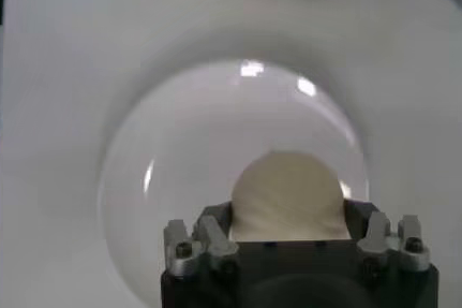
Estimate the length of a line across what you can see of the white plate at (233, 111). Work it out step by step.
Physical span ≈ 29.9 cm
Edges: (103, 227), (333, 104)
Apparent span = √((333 - 103)² + (227 - 104)²) = 261 px
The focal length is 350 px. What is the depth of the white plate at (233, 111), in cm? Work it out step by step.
Depth = focal length · physical span / apparent span = 350 · 29.9 / 261 = 40.1 cm
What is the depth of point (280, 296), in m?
0.129
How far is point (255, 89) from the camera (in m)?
0.426
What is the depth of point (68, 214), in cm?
39.5
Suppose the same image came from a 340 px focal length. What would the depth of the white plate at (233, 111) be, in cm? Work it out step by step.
Depth = focal length · physical span / apparent span = 340 · 29.9 / 261 = 39.0 cm
